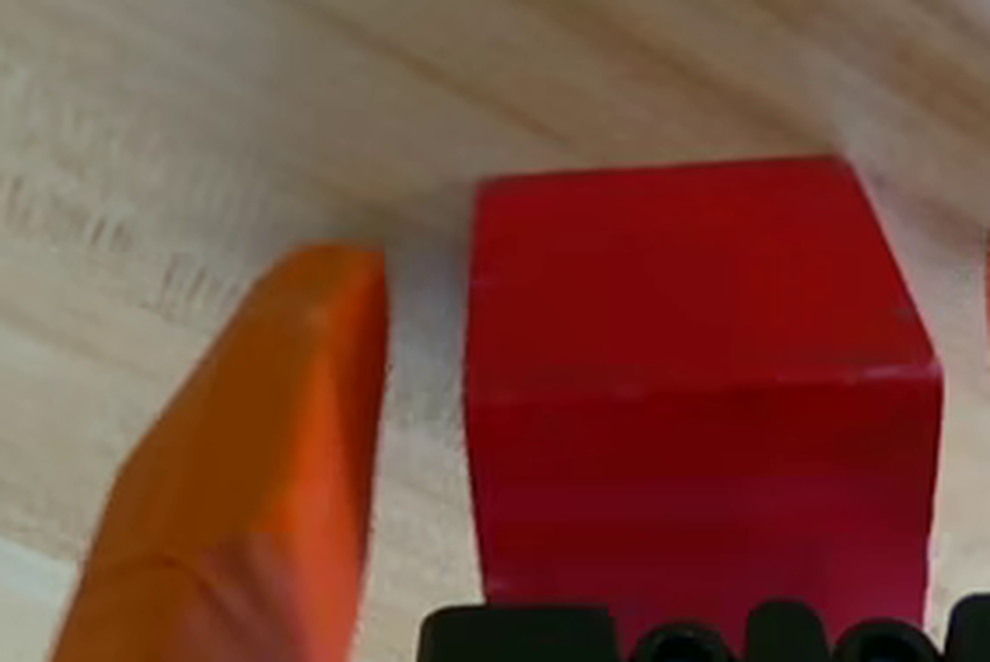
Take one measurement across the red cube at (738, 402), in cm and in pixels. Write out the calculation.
Actual span ≈ 3.9 cm
Edges: (466, 420), (940, 389)
Span in the image = √((940 - 466)² + (420 - 389)²) = 475 px
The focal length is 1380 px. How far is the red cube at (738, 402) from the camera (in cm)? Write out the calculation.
Distance from the camera = focal length × actual span / span in the image = 1380 × 3.9 / 475 = 11.3 cm
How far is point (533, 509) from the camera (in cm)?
11.6
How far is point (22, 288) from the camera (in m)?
0.151
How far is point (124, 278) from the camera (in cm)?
15.1
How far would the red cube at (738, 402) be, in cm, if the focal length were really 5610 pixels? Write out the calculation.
Distance from the camera = focal length × actual span / span in the image = 5610 × 3.9 / 475 = 46.1 cm
